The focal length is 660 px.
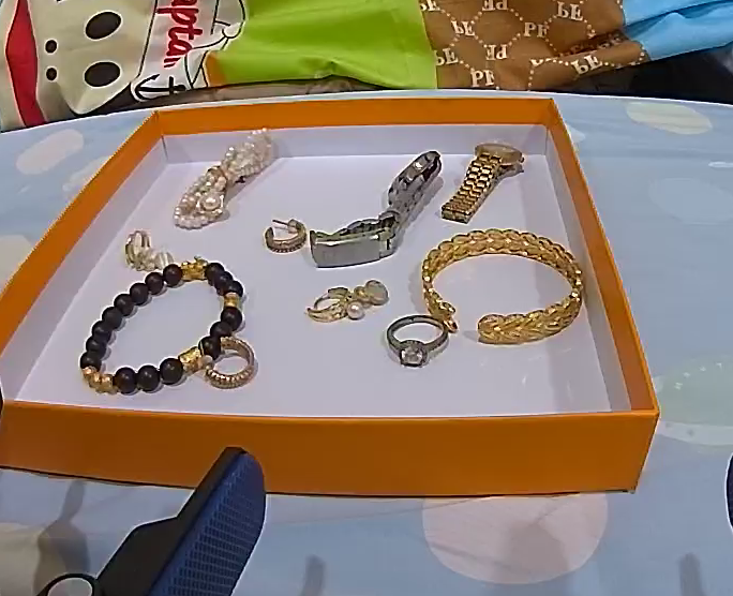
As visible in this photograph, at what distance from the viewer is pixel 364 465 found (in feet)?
0.538

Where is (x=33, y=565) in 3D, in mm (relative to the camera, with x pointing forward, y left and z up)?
(163, 99, -75)

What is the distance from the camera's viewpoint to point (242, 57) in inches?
16.77

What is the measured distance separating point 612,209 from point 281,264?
0.472 ft

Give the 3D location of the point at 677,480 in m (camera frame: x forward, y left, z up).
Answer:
(0.164, -0.084, -0.052)

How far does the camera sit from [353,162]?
1.069ft

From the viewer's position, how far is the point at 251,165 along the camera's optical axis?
0.320 m

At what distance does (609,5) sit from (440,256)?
256 mm

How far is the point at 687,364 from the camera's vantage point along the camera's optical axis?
198mm

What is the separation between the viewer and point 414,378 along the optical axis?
0.683ft

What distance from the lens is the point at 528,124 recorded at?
31.0cm

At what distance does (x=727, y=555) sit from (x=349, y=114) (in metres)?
0.261

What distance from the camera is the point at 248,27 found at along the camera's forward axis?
441 mm

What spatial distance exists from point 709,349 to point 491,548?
0.346 ft

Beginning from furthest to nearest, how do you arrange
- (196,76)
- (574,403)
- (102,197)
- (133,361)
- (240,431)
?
(196,76)
(102,197)
(133,361)
(574,403)
(240,431)

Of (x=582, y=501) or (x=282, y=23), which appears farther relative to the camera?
(x=282, y=23)

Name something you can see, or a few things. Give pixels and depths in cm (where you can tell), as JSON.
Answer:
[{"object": "orange tray", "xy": [323, 449], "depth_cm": 16.1}, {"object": "silver watch", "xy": [380, 228], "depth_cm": 26.0}, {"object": "gold watch", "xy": [482, 181], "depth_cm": 29.1}, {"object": "gold cuff", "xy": [505, 283], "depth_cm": 24.1}, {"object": "dark bead bracelet", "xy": [163, 327]}, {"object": "pearl string", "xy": [221, 193]}]

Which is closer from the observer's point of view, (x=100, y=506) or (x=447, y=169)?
(x=100, y=506)
